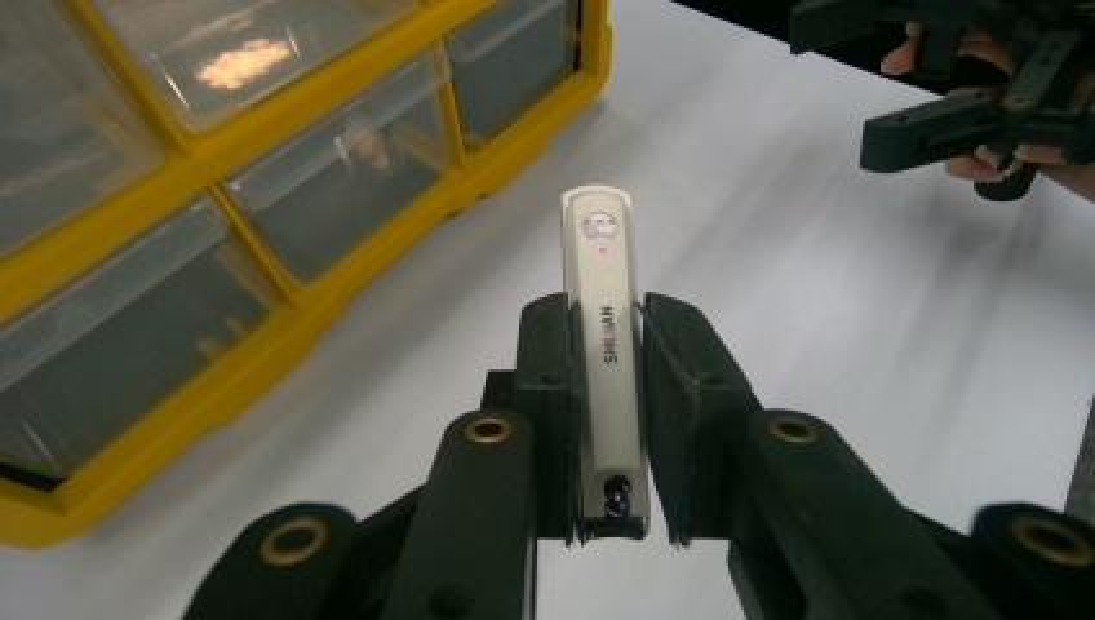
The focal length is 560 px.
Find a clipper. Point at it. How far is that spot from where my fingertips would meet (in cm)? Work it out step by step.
Where the fingertips would meet: pixel (595, 347), depth ≈ 11.4 cm
Clipper: pixel (597, 257), depth ≈ 9.7 cm
Forward = object depth - fingertip depth = 9.7 - 11.4 = -1.7 cm
Right of the fingertips ≈ -0.1 cm
Down from the fingertips ≈ -1.7 cm
Straight-line distance = √(forward² + right² + down²) = √((-1.7)² + (-0.1)² + (-1.7)²) = 2.4 cm
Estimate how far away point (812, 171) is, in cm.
35.4
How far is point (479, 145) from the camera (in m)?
0.335
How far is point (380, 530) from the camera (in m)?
0.063
